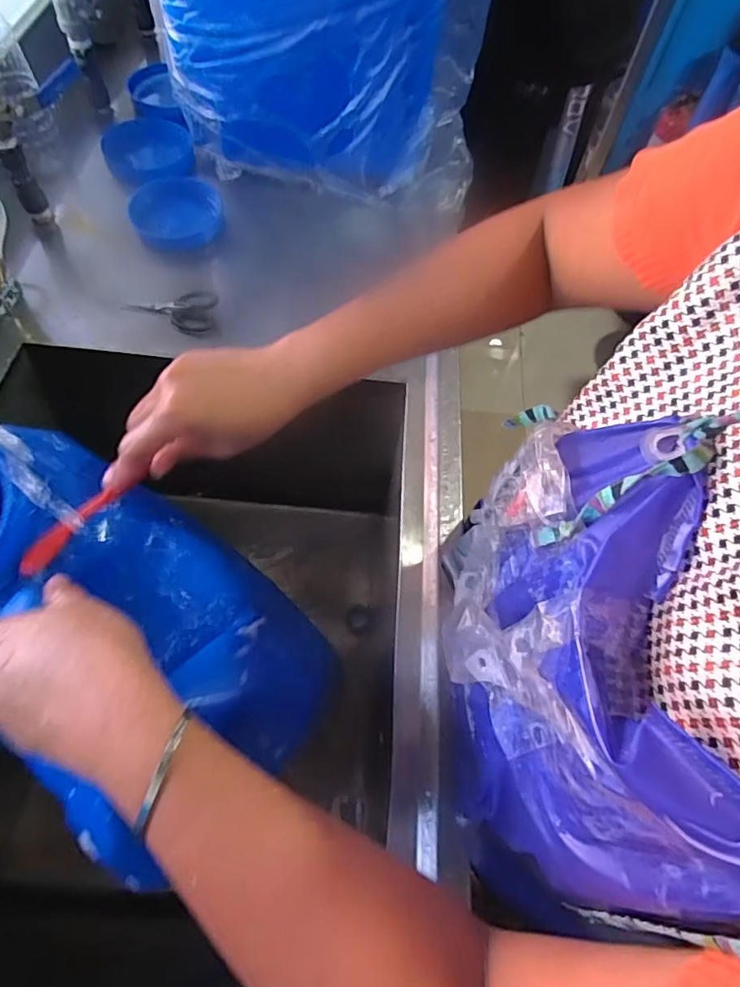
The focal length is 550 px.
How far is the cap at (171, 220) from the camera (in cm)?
71.1
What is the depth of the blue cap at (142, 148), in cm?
76.6
